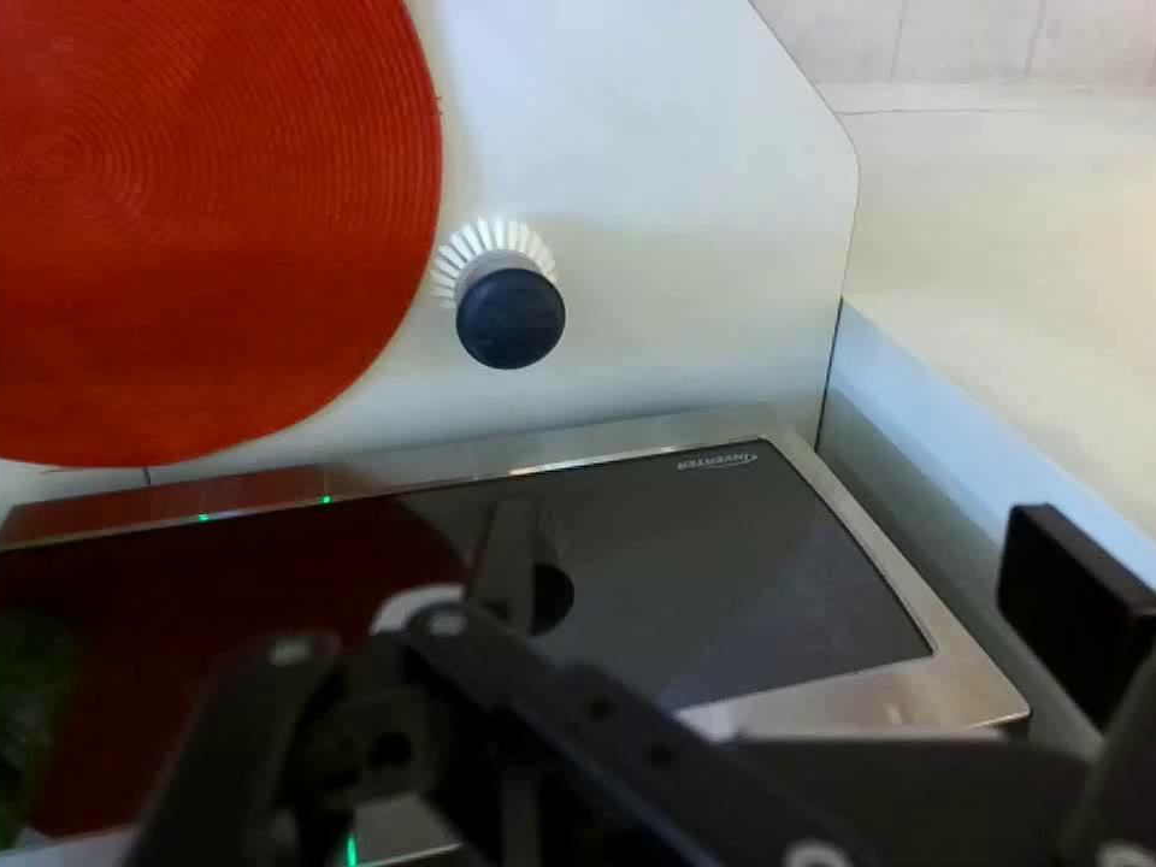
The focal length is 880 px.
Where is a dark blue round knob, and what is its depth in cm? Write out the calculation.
Position in the image: (509, 320)
Opposite edges: (456, 319), (565, 319)
Size in pixels = 565 - 456 = 109 px
Real size ≈ 5.7 cm
Depth = focal length × real size / size in pixels = 880 × 5.7 / 109 = 46.0 cm
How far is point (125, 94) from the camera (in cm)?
42.9
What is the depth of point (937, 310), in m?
0.591
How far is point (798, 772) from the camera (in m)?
0.089
